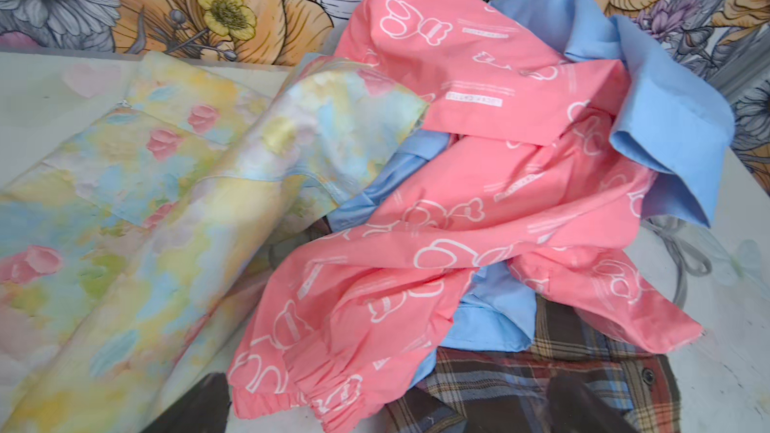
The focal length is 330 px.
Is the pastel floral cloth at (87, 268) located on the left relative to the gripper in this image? Yes
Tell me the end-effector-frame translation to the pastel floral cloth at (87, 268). Left by 22.5 cm / down by 6.2 cm / forward by 14.2 cm
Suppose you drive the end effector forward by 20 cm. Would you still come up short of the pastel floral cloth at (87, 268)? No
